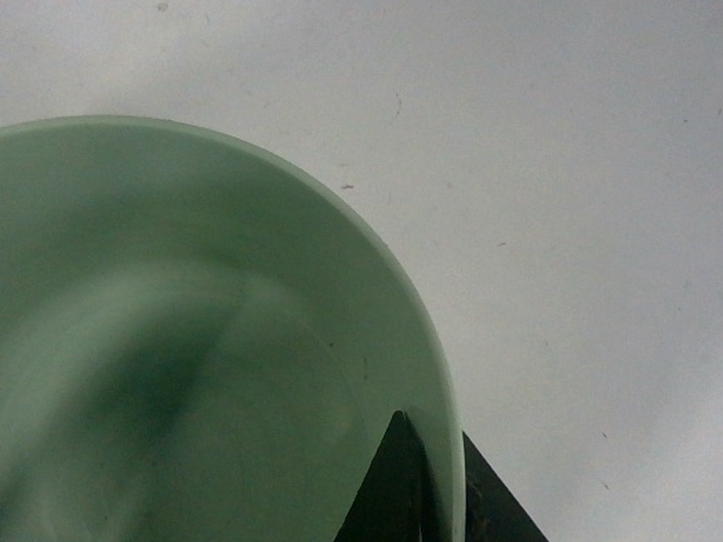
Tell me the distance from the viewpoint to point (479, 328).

134 mm

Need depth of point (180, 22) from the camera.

135 mm

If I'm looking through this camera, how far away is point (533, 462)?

127 mm

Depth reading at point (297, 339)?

118 mm

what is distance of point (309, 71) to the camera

136 mm

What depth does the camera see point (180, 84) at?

131 mm

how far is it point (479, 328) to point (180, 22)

101 mm

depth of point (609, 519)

129 mm

